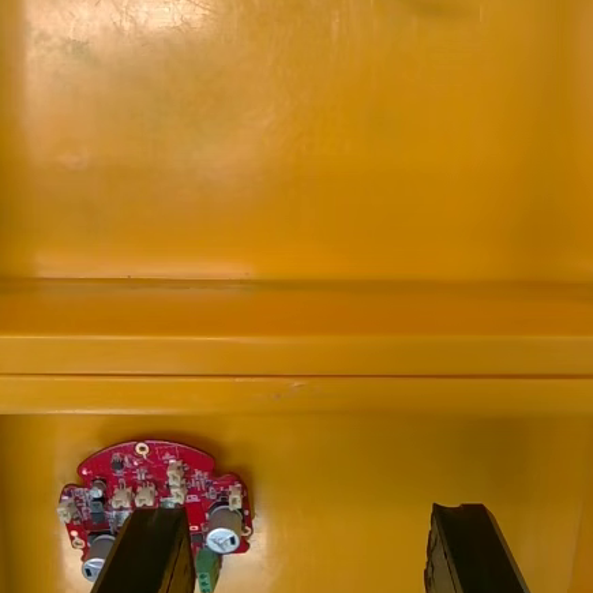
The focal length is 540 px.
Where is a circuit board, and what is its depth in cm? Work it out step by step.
Location: (109, 484)
Endpoints: (60, 500), (247, 500)
Span in pixels = 247 - 60 = 187 px
Real span ~ 8.9 cm
Depth = focal length * real span / span in pixels = 540 * 8.9 / 187 = 25.7 cm
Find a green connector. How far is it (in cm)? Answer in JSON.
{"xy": [207, 566], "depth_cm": 26.5}
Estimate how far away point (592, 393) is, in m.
0.197
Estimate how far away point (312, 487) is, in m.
0.271
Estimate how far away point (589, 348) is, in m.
0.193
